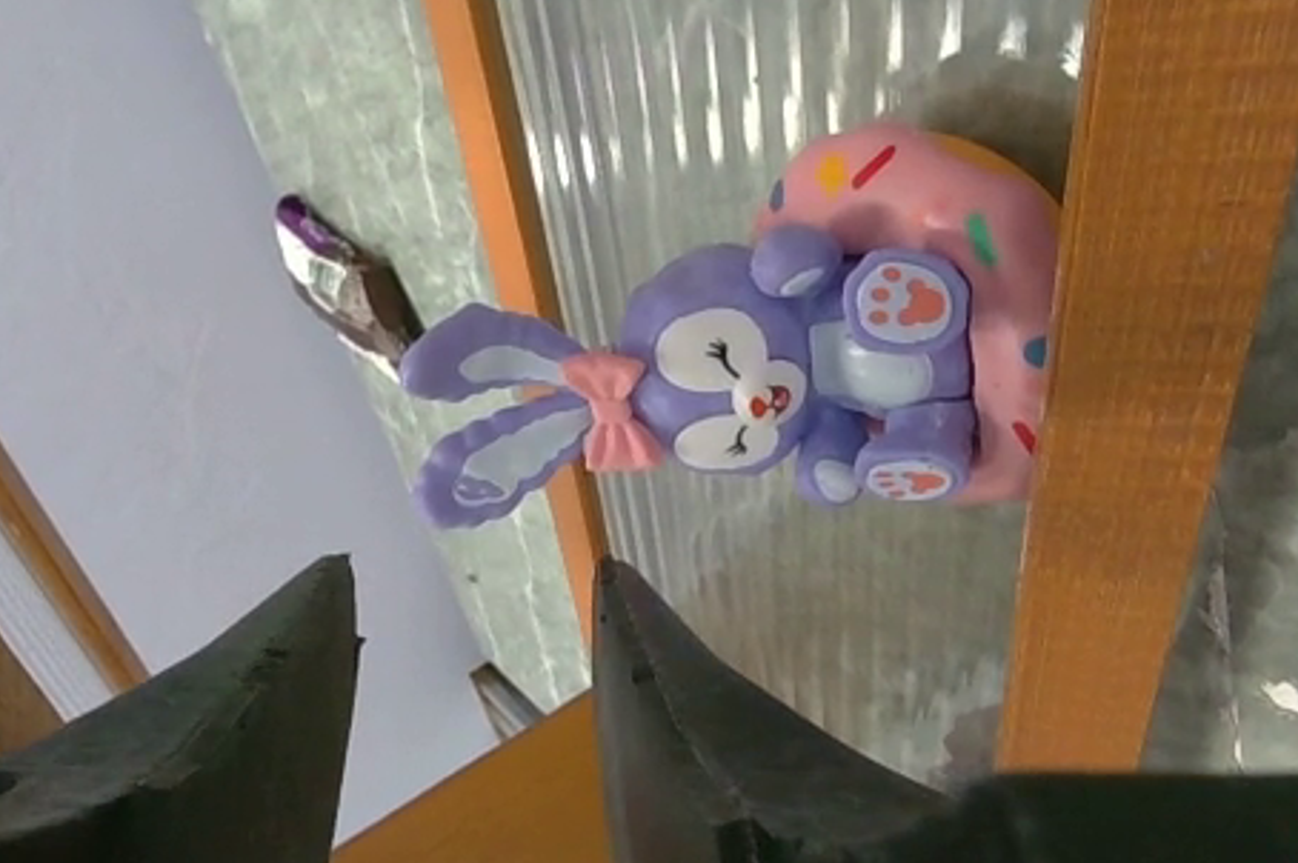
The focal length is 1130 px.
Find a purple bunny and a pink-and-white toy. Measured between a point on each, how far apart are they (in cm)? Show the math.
Purple bunny: at (770, 352), depth ≈ 16.3 cm
Pink-and-white toy: at (867, 347), depth ≈ 15.2 cm
Offset in the image plane ≈ 1.1 cm
Depth offset = 16.3 - 15.2 = 1.1 cm
Total distance = √(offset in the image plane² + depth offset²) = √(1.1² + 1.1²) = 1.6 cm
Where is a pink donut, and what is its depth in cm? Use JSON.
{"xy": [884, 184], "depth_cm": 15.3}
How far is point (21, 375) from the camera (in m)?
0.59
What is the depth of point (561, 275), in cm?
28.5
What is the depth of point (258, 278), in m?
0.62
